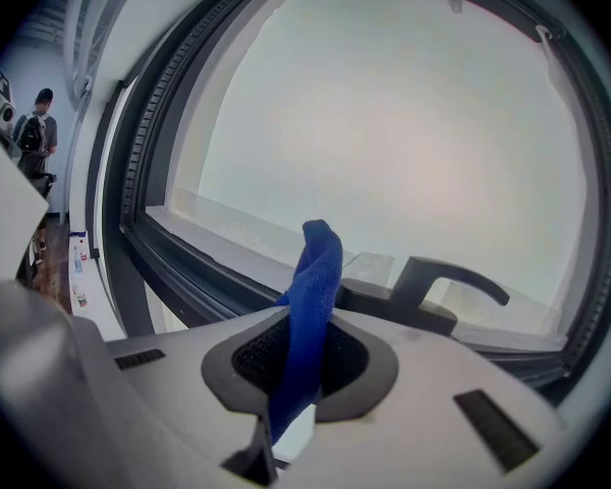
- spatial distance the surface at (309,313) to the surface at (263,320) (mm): 27
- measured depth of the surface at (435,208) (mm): 123
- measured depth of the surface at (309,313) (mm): 87
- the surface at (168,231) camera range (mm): 160
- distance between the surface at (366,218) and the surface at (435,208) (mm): 72
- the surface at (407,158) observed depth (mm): 123
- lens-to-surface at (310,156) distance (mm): 151
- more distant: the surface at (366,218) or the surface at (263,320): surface at (366,218)
